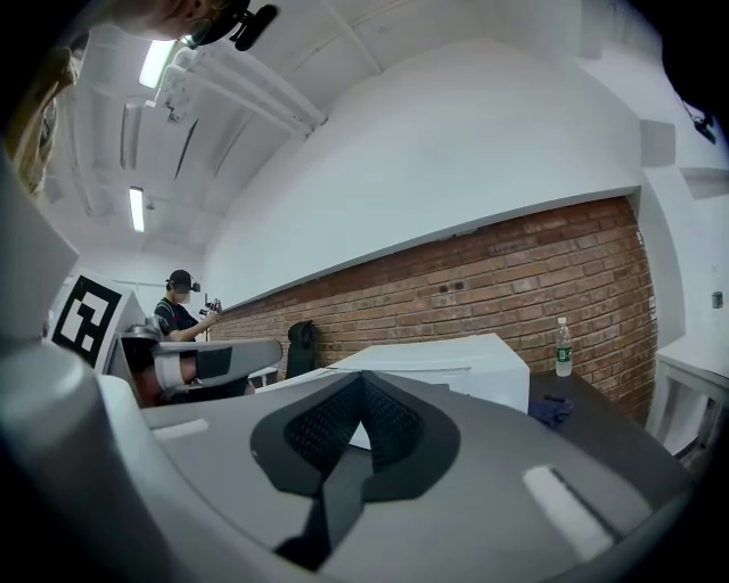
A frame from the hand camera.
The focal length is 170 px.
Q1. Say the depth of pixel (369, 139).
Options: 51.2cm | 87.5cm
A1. 87.5cm

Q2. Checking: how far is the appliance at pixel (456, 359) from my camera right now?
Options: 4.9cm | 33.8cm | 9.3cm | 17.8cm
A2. 33.8cm

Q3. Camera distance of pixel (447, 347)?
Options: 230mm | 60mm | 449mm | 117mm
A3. 449mm

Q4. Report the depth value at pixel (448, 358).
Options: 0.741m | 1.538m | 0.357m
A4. 0.357m

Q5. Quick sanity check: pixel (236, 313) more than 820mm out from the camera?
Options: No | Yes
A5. Yes

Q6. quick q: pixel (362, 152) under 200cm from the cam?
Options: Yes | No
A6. Yes

